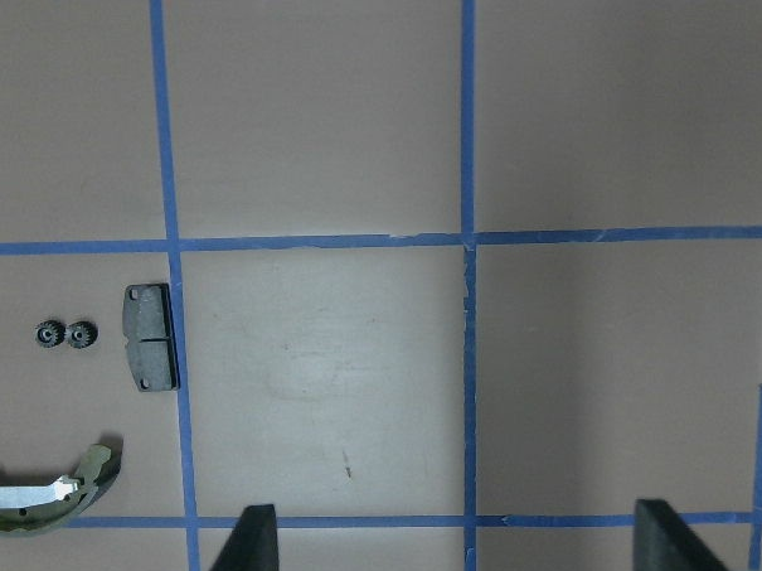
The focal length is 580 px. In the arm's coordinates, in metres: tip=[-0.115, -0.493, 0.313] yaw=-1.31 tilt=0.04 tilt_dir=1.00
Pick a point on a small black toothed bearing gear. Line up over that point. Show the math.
Small black toothed bearing gear: pixel (48, 334)
Spot straight below the gripper: (436, 342)
Error right in the picture ≈ -0.319 m
Error up in the picture ≈ 0.015 m
Picture right, in the arm's axes = (cos(yaw), sin(yaw)) = (cos(-1.31), sin(-1.31)) = (0.258, -0.966)
Picture up, in the arm's axes = (-sin(yaw), cos(yaw)) = (0.966, 0.258)
Move = error right × picture right + error up × picture up = -0.319 × (0.258, -0.966) + 0.015 × (0.966, 0.258) = (-0.068, 0.312) m
Goal = tip + move = (-0.115, -0.493) + (-0.068, 0.312) = (-0.183, -0.181) m
Length of the move = √((-0.068)² + 0.312²) = 0.319 m
Lined up before moving (within 0.02 m)? 0.319 ≥ 0.02, so no
